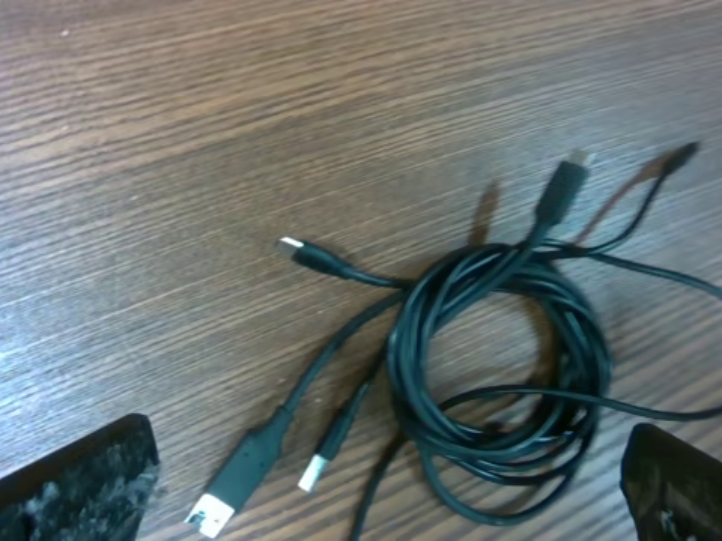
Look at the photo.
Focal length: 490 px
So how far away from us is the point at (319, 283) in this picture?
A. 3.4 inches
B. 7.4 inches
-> B. 7.4 inches
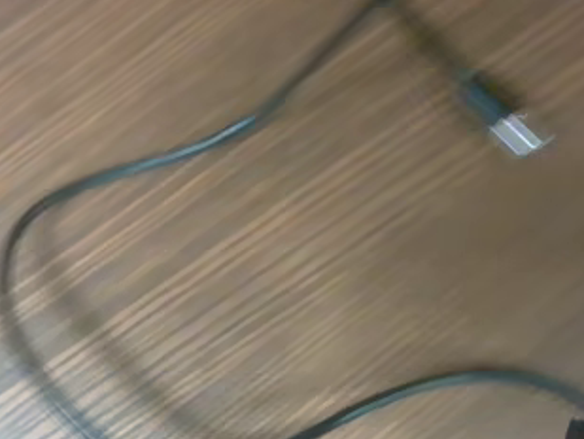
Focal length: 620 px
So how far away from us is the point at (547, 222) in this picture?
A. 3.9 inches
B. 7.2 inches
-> B. 7.2 inches
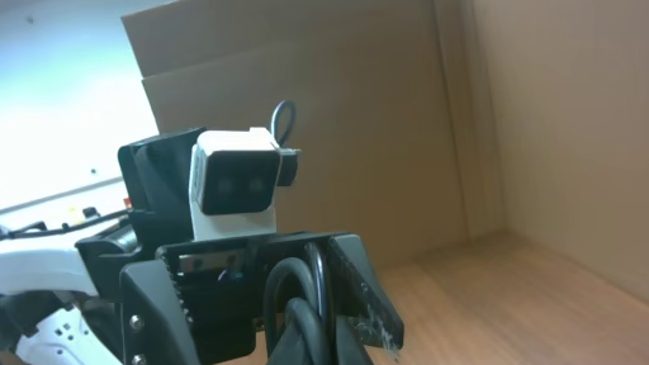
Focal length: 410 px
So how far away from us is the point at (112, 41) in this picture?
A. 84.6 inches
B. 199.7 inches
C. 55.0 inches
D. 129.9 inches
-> A. 84.6 inches
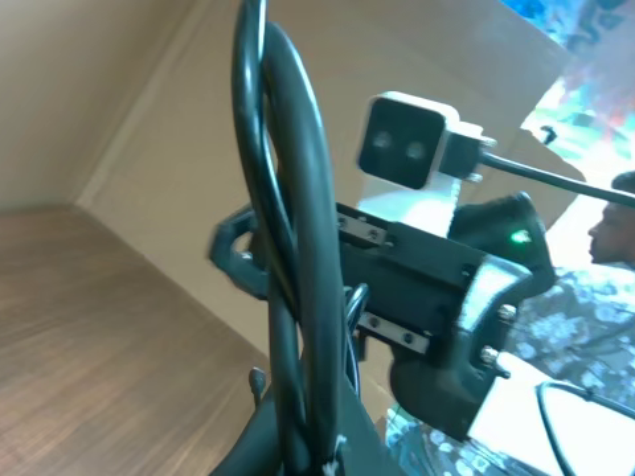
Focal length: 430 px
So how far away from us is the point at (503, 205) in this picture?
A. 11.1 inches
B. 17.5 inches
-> A. 11.1 inches
